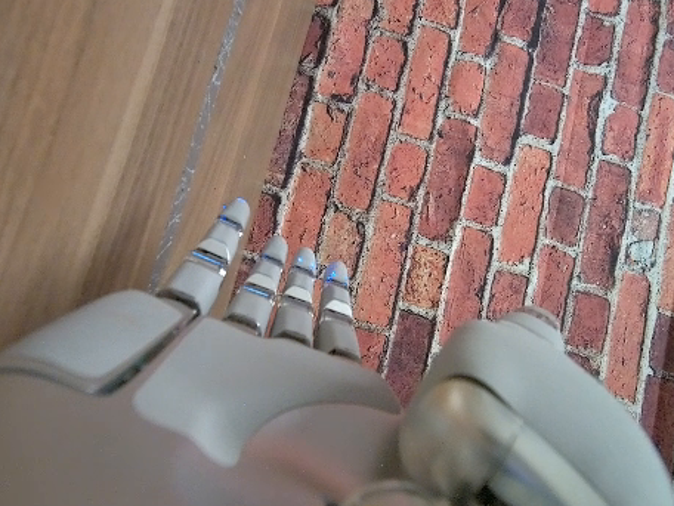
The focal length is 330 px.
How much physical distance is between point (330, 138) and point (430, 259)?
0.789 ft

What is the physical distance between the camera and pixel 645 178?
57.5cm

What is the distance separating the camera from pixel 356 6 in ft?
1.845

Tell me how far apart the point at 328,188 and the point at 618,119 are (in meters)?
0.505

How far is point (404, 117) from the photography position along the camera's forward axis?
54.6 centimetres

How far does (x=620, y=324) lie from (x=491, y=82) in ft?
1.382

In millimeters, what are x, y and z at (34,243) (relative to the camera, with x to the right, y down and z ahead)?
(-122, -4, 128)

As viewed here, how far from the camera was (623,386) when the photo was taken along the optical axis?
540 millimetres

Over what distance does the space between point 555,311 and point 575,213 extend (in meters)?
0.153

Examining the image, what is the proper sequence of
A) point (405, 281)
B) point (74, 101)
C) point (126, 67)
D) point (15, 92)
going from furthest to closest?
1. point (405, 281)
2. point (126, 67)
3. point (74, 101)
4. point (15, 92)

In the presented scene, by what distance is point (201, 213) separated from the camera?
0.294 meters

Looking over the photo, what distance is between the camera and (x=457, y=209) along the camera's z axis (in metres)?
0.539

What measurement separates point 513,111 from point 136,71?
57.6cm

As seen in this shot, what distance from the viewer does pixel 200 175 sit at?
270mm

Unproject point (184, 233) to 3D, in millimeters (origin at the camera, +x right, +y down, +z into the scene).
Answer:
(-127, -15, 267)

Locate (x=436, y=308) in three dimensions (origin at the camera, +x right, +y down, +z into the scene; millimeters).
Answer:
(155, 81, 521)

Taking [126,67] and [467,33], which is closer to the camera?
[126,67]

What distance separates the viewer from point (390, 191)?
0.532 metres

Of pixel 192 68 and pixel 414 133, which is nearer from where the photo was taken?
pixel 192 68

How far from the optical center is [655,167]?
57.9 cm

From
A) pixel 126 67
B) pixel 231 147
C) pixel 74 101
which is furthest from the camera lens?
pixel 231 147

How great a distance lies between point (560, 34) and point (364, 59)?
0.342 metres

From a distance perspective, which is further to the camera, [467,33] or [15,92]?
[467,33]
